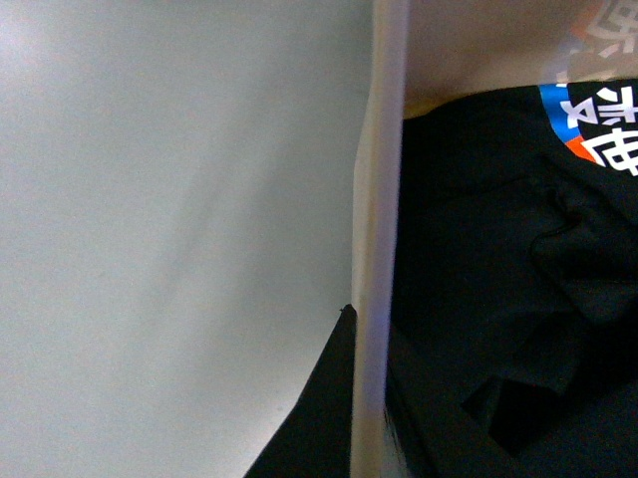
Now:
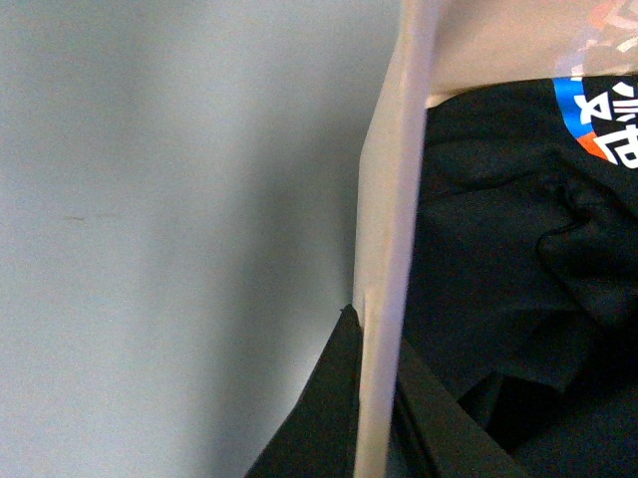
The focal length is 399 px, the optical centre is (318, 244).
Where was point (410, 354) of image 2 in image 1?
on the gripper
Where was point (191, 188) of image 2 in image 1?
[198, 180]
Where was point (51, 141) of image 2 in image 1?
[66, 141]
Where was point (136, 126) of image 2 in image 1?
[144, 124]
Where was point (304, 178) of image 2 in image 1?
[302, 167]
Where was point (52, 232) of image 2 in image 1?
[70, 225]
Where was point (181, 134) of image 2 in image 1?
[187, 130]
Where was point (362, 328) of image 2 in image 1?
on the gripper
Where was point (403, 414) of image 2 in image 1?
on the gripper
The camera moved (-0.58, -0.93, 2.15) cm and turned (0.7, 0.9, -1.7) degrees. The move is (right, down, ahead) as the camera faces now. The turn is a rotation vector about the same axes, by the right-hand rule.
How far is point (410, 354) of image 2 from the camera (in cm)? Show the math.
Same point in image 1: it moves with the camera, so can't triangulate
Depth ≈ 7.9 cm
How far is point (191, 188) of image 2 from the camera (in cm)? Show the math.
Same point in image 1: (198, 180)
Lens distortion: small
Without the rotation = (198, 180) rotated by (-0.7, -0.9, 1.7) degrees = (193, 181)
Parallax in y = 181 − 188 = -7 px, too small to triangulate
Depth ≈ 31.9 cm
